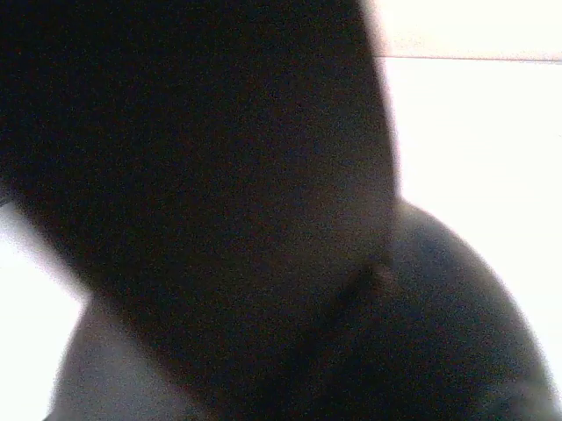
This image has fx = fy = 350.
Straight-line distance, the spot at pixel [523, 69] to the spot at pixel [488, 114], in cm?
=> 7.2 cm
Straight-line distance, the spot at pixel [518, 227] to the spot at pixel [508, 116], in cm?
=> 12.4 cm
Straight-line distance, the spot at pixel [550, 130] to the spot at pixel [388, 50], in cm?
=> 19.1 cm
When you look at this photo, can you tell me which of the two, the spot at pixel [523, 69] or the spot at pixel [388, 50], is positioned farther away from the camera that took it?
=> The spot at pixel [388, 50]
